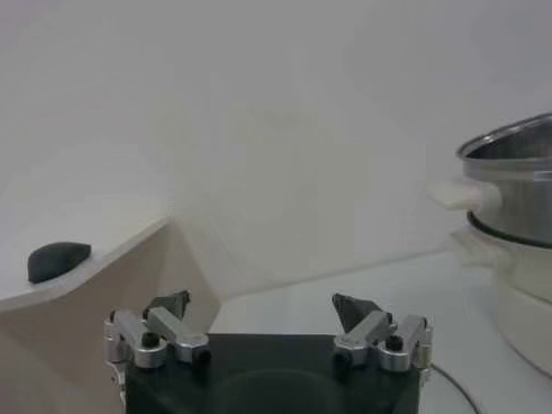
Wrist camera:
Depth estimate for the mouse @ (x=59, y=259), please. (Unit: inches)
18.4
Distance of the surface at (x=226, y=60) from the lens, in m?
0.652
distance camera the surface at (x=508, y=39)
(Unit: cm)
61.5
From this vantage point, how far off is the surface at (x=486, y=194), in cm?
33.4
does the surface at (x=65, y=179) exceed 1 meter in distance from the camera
no
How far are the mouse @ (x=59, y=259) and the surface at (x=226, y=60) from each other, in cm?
42.7
